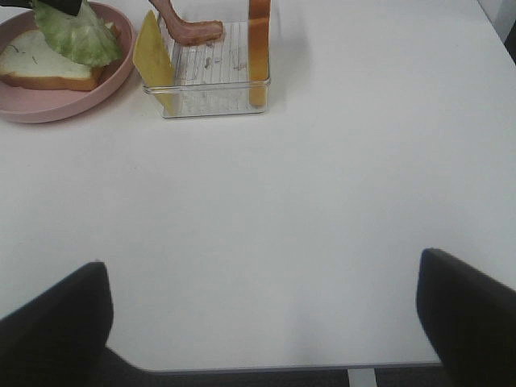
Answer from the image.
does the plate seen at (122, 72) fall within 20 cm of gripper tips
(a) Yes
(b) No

b

